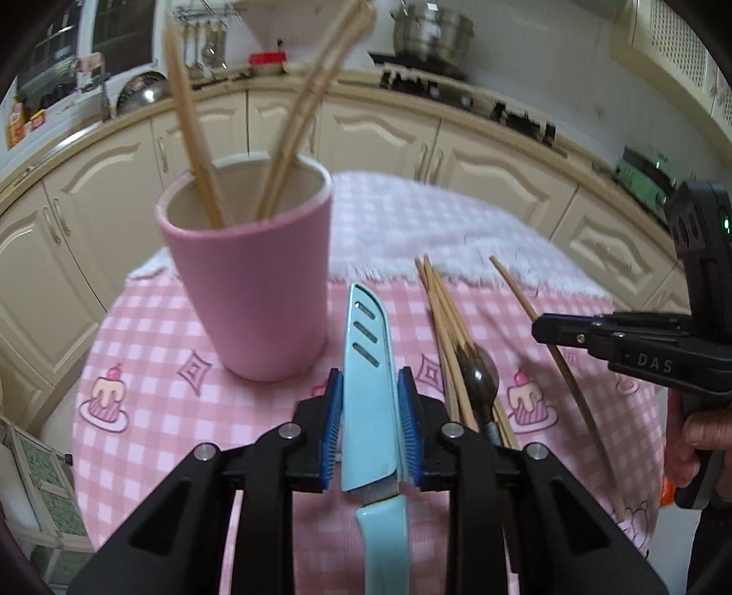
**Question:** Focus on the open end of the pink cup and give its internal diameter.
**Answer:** ~7.4 cm

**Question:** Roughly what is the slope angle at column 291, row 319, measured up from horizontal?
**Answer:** ~88 degrees

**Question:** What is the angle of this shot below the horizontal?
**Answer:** ~48 degrees

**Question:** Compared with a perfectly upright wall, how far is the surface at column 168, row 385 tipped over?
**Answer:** ~90 degrees

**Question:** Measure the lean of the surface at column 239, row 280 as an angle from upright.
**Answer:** ~1 degree

